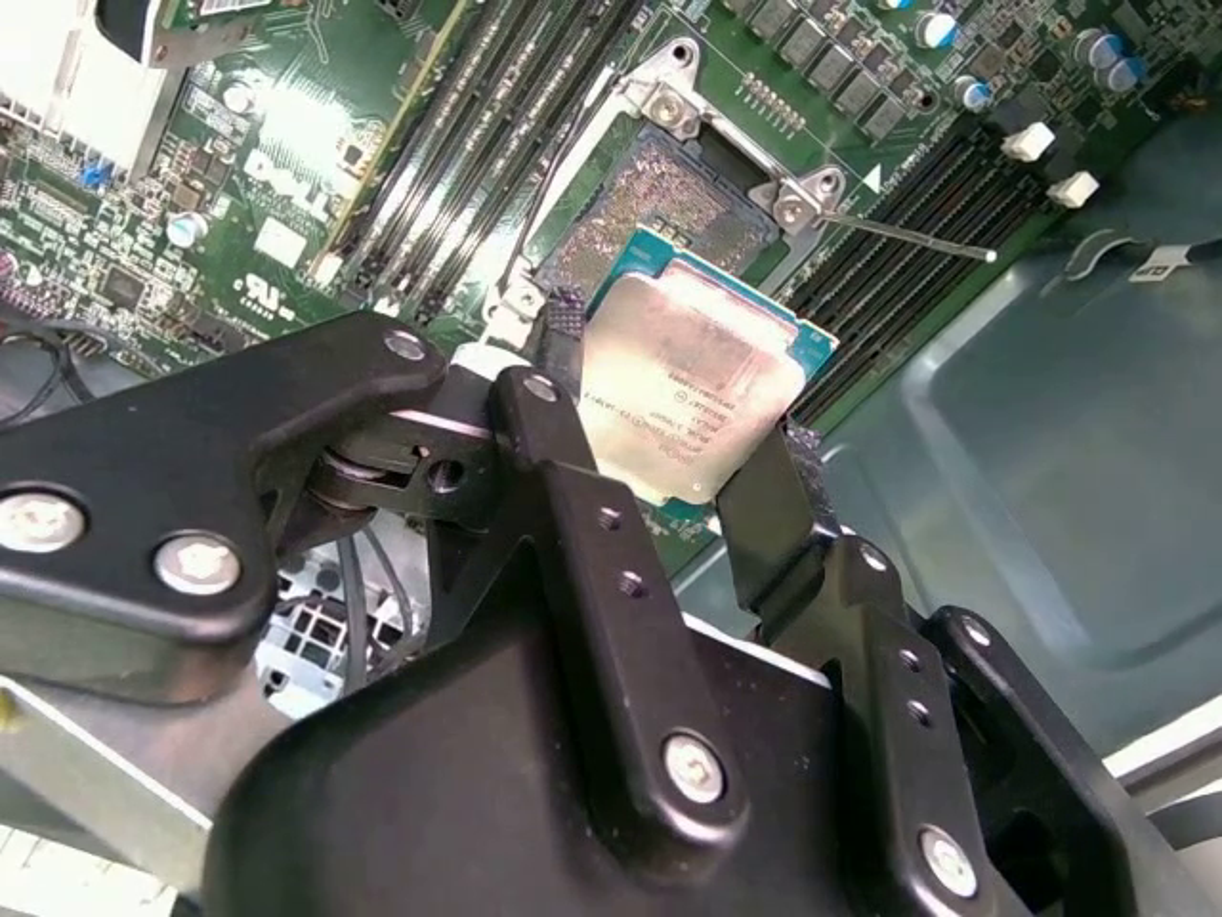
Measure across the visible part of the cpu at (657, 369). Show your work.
Physical size ≈ 4.2 cm
Opposite edges: (584, 325), (764, 433)
Apparent size = √((764 - 584)² + (433 - 325)²) = 210 px
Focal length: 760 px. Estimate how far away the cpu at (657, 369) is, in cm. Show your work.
Distance = focal length × physical size / apparent size = 760 × 4.2 / 210 = 15.2 cm
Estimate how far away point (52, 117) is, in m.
0.208
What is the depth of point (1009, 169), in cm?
20.5
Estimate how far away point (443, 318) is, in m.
0.247
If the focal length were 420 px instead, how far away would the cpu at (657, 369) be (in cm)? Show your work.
Distance = focal length × physical size / apparent size = 420 × 4.2 / 210 = 8.4 cm
